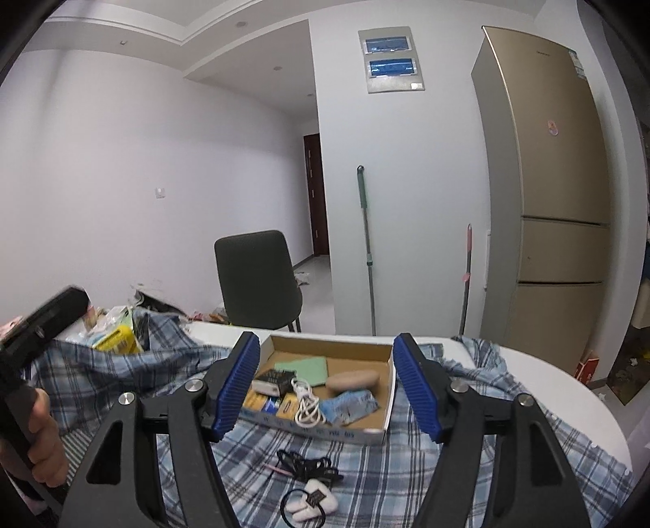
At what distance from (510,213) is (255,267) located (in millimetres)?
1170

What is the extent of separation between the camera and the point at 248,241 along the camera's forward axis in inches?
43.06

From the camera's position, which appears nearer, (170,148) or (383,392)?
(383,392)

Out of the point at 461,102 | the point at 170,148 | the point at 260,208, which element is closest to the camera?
the point at 461,102

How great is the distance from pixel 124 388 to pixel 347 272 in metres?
1.331

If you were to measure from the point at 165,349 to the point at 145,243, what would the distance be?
1563 millimetres

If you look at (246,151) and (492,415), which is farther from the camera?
(246,151)

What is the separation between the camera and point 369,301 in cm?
152.3

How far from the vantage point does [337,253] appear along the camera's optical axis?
1509 mm

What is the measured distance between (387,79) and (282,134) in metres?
2.595

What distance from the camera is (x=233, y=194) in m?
2.466

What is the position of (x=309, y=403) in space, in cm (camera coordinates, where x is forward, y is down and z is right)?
(30.6, 18.0, -1.9)

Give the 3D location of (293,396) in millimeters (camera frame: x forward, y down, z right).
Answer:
(338, 187, -44)

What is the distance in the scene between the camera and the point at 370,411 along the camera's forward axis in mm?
313

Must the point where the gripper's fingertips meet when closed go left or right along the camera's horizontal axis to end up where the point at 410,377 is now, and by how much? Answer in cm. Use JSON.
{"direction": "right", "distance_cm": 3.4}

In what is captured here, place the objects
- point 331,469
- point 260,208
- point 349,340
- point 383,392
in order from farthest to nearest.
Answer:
1. point 260,208
2. point 349,340
3. point 383,392
4. point 331,469

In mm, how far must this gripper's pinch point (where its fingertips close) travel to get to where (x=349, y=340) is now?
413

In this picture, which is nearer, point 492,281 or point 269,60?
point 492,281

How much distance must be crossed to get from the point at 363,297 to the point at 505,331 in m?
0.880

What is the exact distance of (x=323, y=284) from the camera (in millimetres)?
3168

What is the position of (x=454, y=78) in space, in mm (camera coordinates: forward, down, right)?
(941, -1089, 739)

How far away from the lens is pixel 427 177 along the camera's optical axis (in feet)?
3.945

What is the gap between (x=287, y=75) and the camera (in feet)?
6.756

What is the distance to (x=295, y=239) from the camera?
151.72 inches

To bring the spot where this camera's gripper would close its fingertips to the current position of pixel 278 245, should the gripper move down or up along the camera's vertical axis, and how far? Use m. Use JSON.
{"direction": "up", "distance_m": 0.159}

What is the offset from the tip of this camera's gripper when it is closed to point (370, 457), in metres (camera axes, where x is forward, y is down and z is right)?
(0.109, 0.189, 0.056)

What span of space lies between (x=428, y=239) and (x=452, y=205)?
239mm
